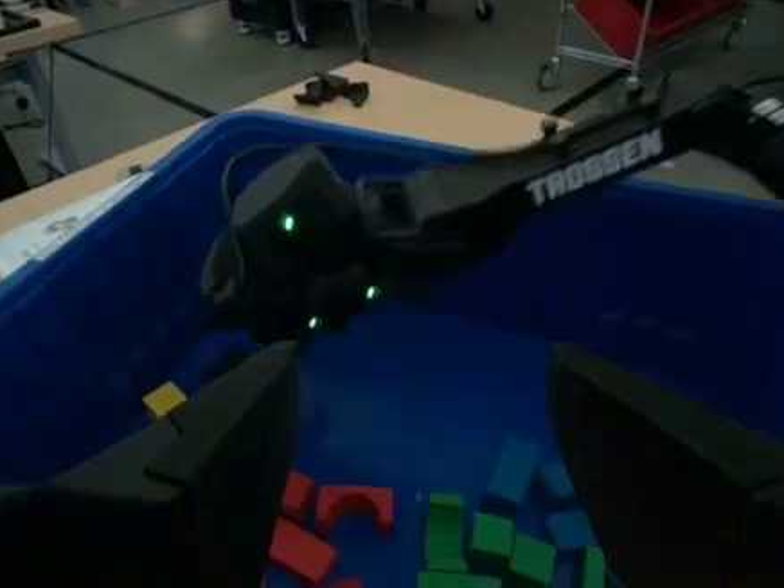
the block at 346,500 left-right relation to gripper:
left
the block at 346,500 distance along gripper axis:
28.4 cm
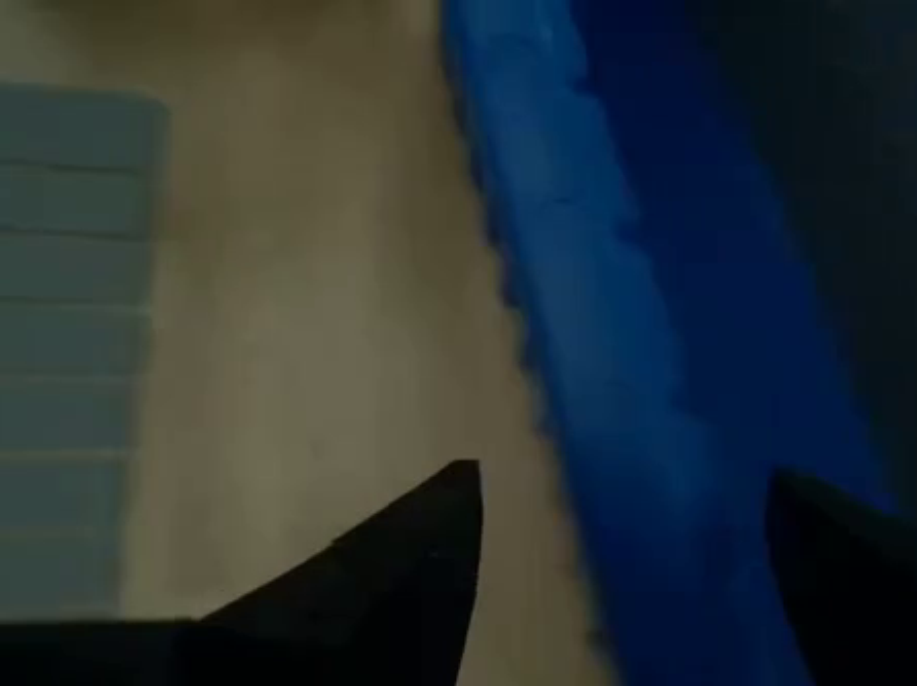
the grey divider sheet at 25,161 left-right relation to gripper:
left
the grey divider sheet at 25,161 distance along gripper axis:
21.3 cm
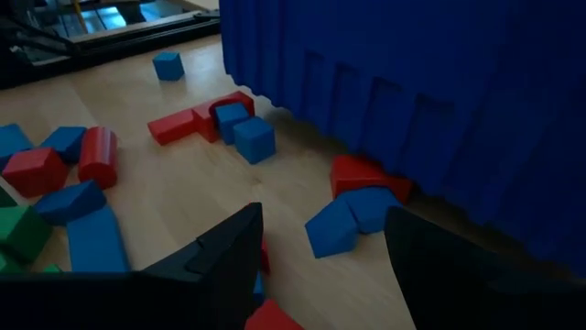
the red arch block at 96,170 left-right relation to gripper:
left
the red arch block at 96,170 distance along gripper axis:
13.9 cm
